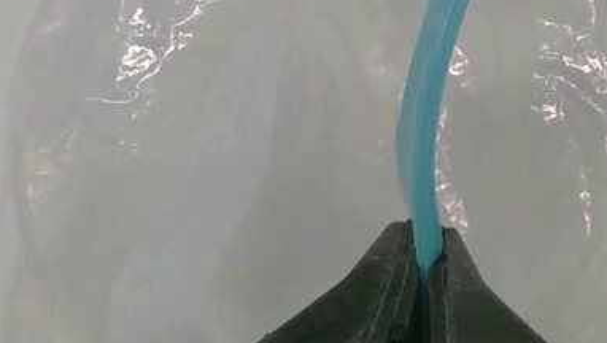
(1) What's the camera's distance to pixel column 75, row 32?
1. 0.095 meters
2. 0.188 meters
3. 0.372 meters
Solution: 3
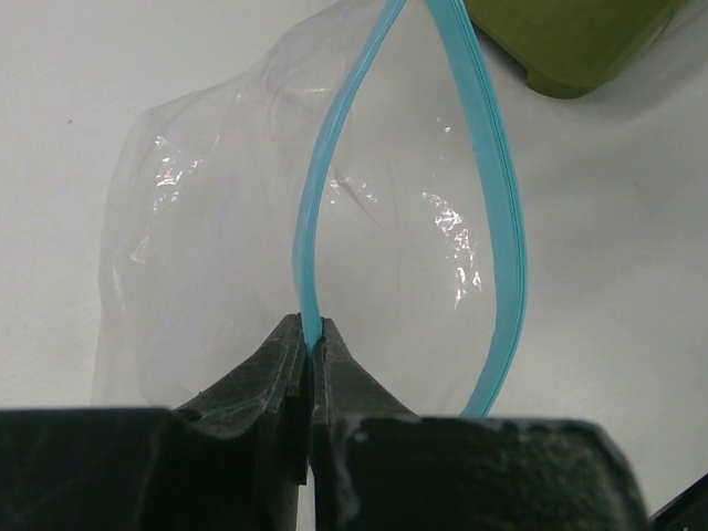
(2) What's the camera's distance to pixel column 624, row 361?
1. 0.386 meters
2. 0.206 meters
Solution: 1
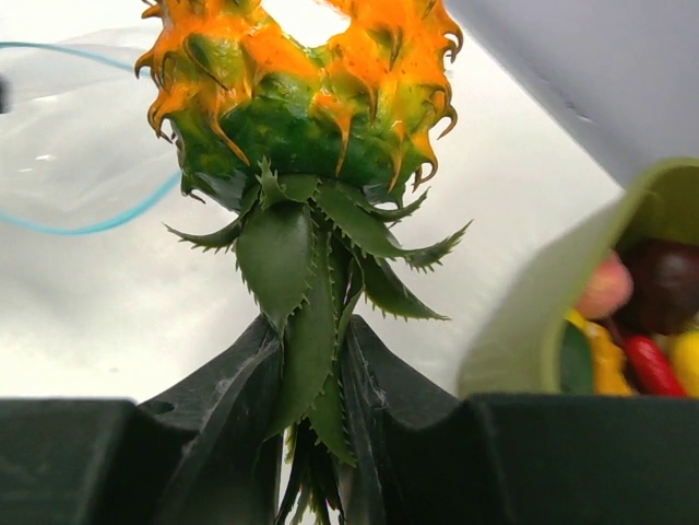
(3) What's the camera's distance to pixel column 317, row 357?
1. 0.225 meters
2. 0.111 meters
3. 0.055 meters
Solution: 2
